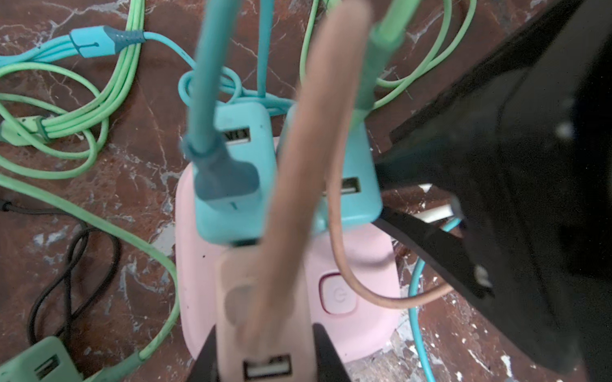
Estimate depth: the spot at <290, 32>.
approx. 7 inches
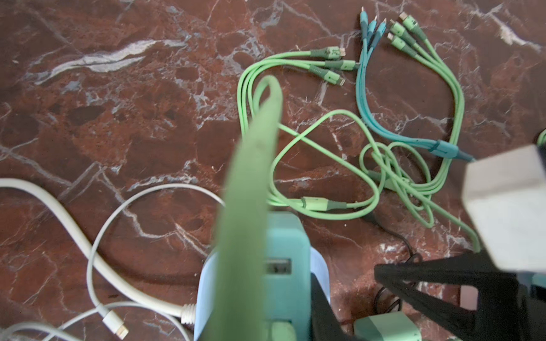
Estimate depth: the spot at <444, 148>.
approx. 8 inches
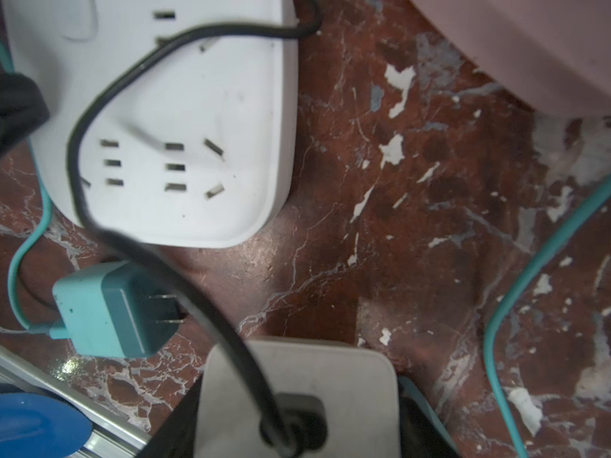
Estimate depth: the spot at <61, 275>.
approx. 6 inches
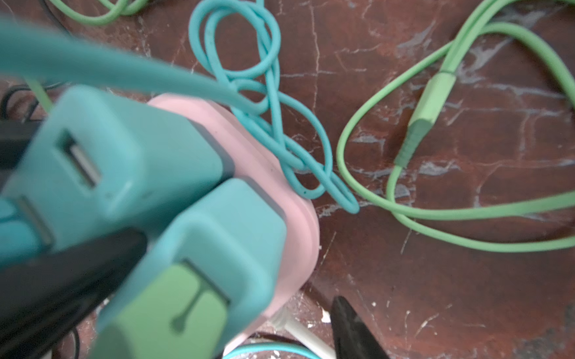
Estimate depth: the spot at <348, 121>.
approx. 5 inches
